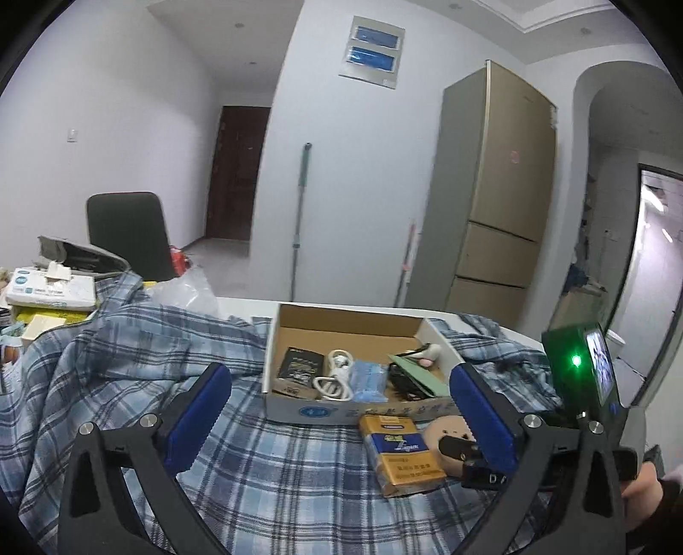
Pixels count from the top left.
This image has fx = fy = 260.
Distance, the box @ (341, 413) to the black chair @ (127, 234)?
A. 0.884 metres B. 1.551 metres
A. 0.884 metres
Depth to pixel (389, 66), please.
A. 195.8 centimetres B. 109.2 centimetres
B. 109.2 centimetres
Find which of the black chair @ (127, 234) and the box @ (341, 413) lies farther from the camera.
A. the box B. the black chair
B. the black chair
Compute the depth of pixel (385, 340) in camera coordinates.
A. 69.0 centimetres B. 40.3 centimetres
B. 40.3 centimetres
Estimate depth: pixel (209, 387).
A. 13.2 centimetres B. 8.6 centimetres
B. 8.6 centimetres
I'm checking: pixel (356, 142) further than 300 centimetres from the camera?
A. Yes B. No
B. No
